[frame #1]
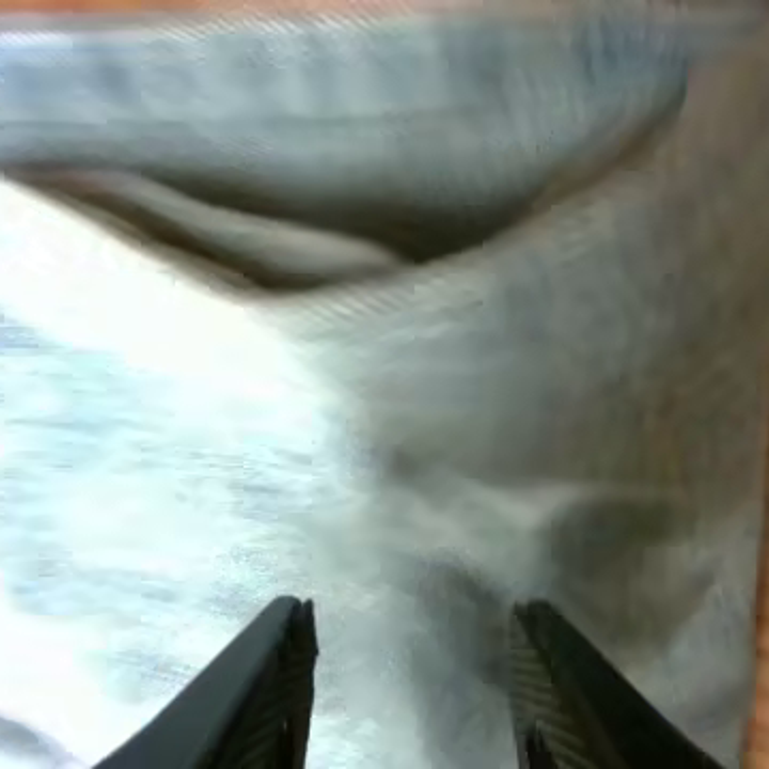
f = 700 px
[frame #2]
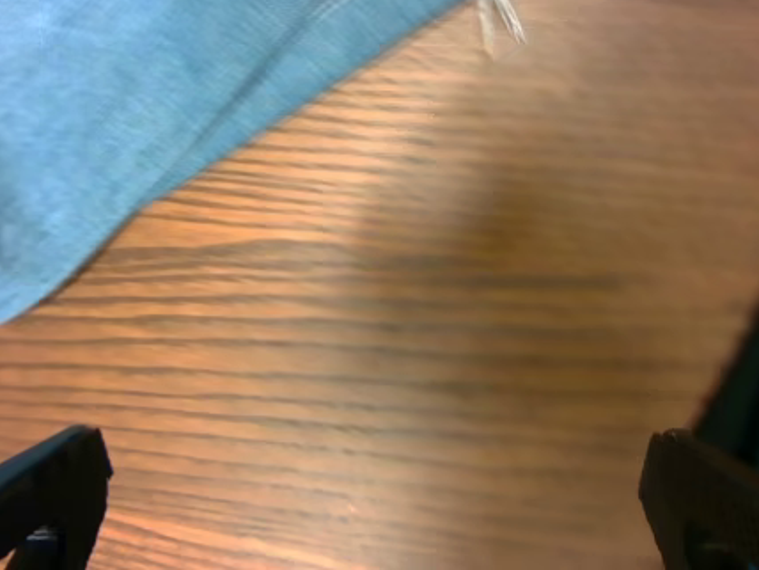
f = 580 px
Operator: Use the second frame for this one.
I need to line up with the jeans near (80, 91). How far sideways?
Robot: Left by 4.0 inches.
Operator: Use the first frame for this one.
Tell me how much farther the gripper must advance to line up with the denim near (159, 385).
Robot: About 2.0 inches.
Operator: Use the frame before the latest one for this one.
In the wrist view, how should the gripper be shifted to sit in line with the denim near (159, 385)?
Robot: Left by 1.9 inches and up by 0.6 inches.
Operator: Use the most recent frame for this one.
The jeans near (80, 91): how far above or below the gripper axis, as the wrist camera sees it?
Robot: Up by 1.5 inches.
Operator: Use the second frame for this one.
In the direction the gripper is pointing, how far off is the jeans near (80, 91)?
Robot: About 5.1 inches.
